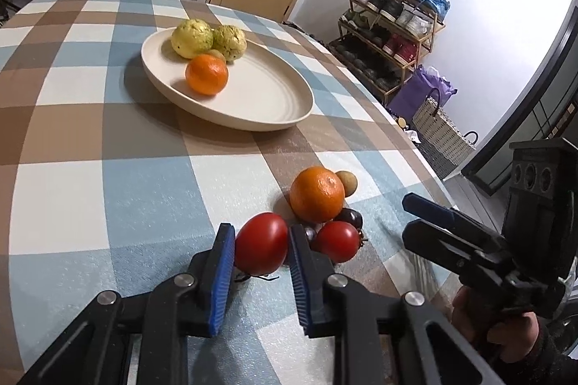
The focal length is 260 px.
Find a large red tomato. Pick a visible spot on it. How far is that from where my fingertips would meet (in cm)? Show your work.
Where the fingertips would meet: pixel (260, 232), depth ≈ 13.1 cm
Large red tomato: pixel (261, 249), depth ≈ 12.3 cm
Ahead = object depth - fingertip depth = 12.3 - 13.1 = -0.8 cm
Right of the fingertips ≈ 0.1 cm
Down from the fingertips ≈ 0.7 cm
Total distance = √(ahead² + right² + down²) = √((-0.8)² + 0.1² + 0.7²) = 1.1 cm
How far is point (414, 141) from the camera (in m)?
0.927
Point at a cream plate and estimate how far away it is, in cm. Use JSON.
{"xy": [268, 104], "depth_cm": 28.1}
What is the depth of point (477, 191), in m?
1.775
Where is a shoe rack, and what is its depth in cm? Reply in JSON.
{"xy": [393, 20], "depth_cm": 132.4}
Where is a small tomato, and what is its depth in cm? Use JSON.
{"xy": [337, 241], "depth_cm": 16.0}
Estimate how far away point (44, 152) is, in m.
0.132
